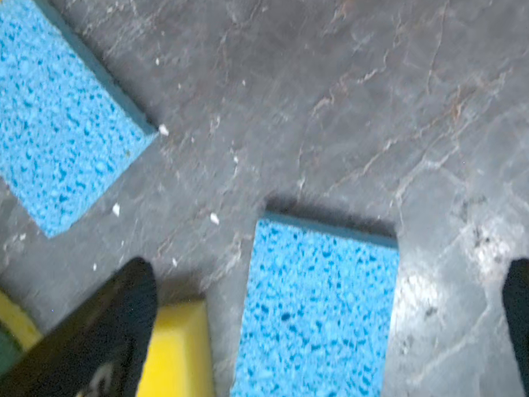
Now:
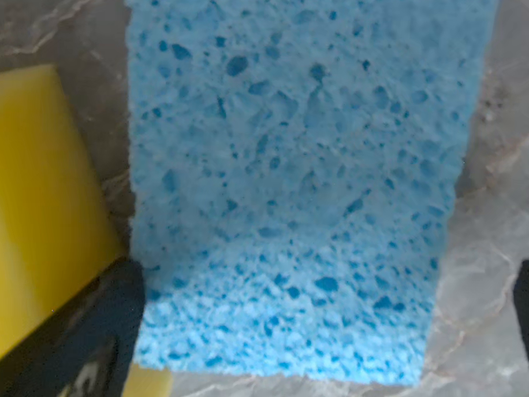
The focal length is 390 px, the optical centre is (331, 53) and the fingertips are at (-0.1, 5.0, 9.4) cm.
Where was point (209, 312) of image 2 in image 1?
out of view
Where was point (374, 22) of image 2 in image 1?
[342, 304]
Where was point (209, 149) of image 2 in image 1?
[268, 355]
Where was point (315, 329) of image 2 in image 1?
out of view
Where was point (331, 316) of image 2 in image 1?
out of view
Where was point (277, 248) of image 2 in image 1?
out of view
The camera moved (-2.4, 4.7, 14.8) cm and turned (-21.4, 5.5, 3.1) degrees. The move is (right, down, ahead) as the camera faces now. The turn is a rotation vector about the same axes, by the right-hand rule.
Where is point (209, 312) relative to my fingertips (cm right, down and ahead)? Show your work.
Match in image 1: out of view, so can't triangulate
Depth by eye: about 9.3 cm
Right of the camera: about -2.9 cm
Down from the camera: about 5.8 cm
From the fingertips = (right, down, depth) - fingertips = (-2.9, 5.8, 9.3) - (-0.1, 5.0, 9.4) = (-2.8, 0.8, -0.1) cm
Between the fingers? maybe
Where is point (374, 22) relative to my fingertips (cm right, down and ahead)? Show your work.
Match in image 1: (342, 304)
Lens distortion: small, but non-square pixels can throw off triangulation
Depth by eye: about 7.9 cm
Right of the camera = (x - centre x) * depth / focal length = (374 - 331) * 7.9 / 390 = 0.9 cm
Down from the camera = (y - centre y) * depth / focal length = (22 - 53) * 7.9 / 390 = -0.6 cm
From the fingertips = (right, down, depth) - fingertips = (0.9, -0.6, 7.9) - (-0.1, 5.0, 9.4) = (1.0, -5.6, -1.5) cm
Between the fingers? no
